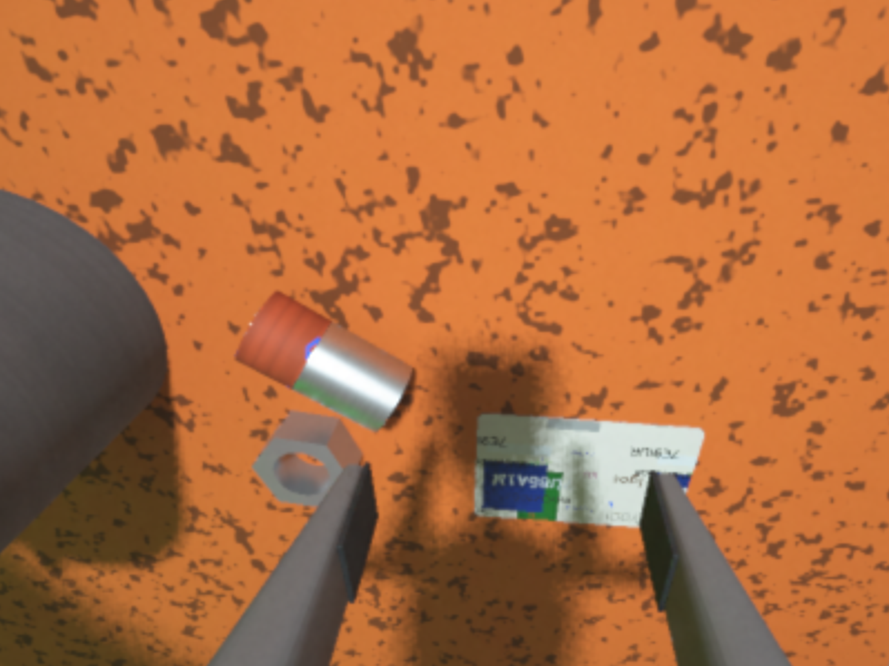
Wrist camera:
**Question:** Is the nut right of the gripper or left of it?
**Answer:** left

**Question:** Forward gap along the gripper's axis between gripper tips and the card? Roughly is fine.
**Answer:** 4 inches

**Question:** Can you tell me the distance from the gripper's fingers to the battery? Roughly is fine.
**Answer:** 4 inches

